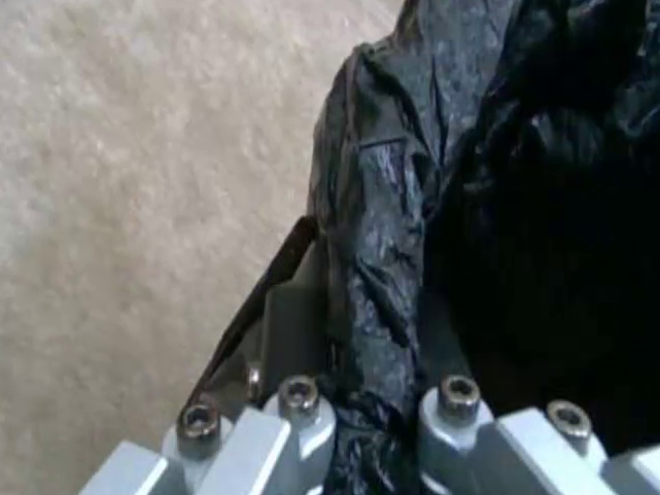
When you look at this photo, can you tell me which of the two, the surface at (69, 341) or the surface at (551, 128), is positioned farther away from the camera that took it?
The surface at (69, 341), I'd say.

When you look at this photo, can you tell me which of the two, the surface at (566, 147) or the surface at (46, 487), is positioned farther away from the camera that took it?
The surface at (46, 487), I'd say.

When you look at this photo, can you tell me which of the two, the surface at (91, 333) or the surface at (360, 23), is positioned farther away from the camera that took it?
The surface at (360, 23), I'd say.

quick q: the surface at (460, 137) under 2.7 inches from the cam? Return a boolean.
False

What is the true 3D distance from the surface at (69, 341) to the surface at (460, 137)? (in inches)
Around 12.9 inches, point to point.

